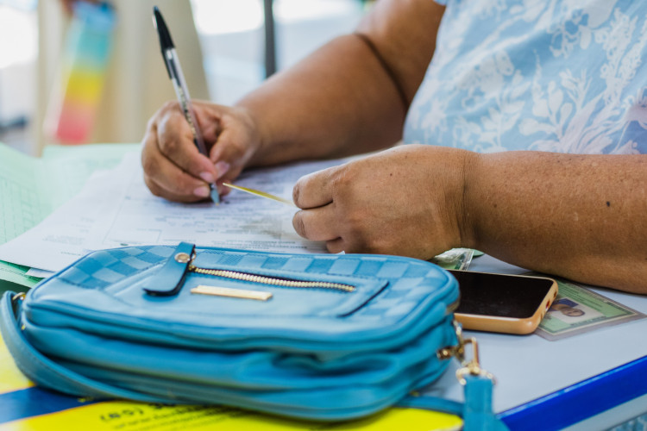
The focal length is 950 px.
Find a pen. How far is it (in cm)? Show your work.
Pixel: (180, 85)
Opposite edges: (154, 6), (218, 203)
Apparent span = sqrt((218 - 154)^2 + (203 - 6)^2) = 207 px
Actual span ≈ 14.5 cm
Depth = focal length * actual span / apparent span = 950 * 14.5 / 207 = 66.5 cm
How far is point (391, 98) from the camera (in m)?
0.859
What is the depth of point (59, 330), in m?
0.417
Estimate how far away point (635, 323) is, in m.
0.465
